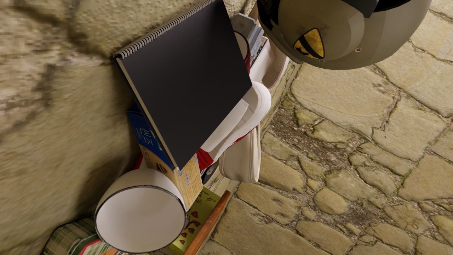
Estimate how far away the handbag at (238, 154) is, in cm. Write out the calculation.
Edge pixels: (256, 126), (256, 182)
Actual size ≈ 13.4 cm
Size in the image = 182 − 126 = 56 px
Focal length ≈ 320 px
Distance from the camera = focal length × actual size / size in the image = 320 × 13.4 / 56 = 76.6 cm
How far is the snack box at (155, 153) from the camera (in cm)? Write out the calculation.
Edge pixels: (127, 111), (202, 190)
Actual size ≈ 16.1 cm
Size in the image = √((202 − 127)² + (190 − 111)²) = 109 px
Distance from the camera = focal length × actual size / size in the image = 320 × 16.1 / 109 = 47.3 cm
